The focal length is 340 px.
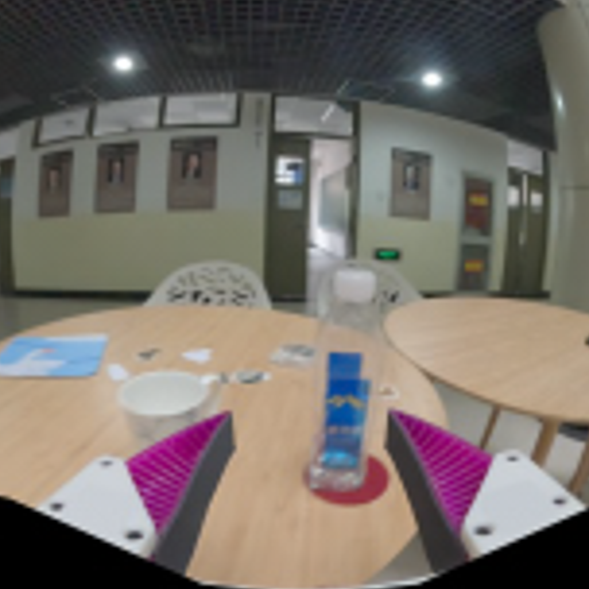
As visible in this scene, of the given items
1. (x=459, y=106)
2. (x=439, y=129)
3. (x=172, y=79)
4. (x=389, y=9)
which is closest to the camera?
(x=389, y=9)

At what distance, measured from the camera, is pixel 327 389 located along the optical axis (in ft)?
0.988

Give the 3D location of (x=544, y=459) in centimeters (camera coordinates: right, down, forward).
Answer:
(53.7, 36.5, 51.5)

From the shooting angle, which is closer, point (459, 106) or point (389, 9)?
point (389, 9)

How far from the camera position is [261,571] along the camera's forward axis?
22.0 centimetres

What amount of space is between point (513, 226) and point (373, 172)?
8.836 ft

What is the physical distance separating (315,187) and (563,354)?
13.408 feet

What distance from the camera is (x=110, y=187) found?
12.505 ft

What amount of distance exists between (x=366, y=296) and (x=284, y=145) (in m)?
4.280

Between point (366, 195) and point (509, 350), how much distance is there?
3.939m

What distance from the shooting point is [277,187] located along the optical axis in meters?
4.240

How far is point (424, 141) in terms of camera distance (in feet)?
13.793

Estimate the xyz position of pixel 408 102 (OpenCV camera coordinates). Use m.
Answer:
(1.466, -2.507, 3.734)

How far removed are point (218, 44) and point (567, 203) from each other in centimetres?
306.8

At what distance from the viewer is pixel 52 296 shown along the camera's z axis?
3.984m

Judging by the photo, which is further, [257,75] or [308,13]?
[257,75]

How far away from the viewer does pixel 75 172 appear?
11.973 ft

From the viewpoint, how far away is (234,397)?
1.751ft

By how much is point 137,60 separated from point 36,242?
9.750 ft

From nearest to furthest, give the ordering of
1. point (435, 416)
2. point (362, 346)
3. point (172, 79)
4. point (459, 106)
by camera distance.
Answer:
point (362, 346)
point (435, 416)
point (172, 79)
point (459, 106)

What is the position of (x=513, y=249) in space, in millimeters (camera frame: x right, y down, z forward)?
(3696, -749, 4850)

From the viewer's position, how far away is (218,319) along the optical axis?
36.68 inches

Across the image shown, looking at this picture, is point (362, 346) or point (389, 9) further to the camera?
point (389, 9)
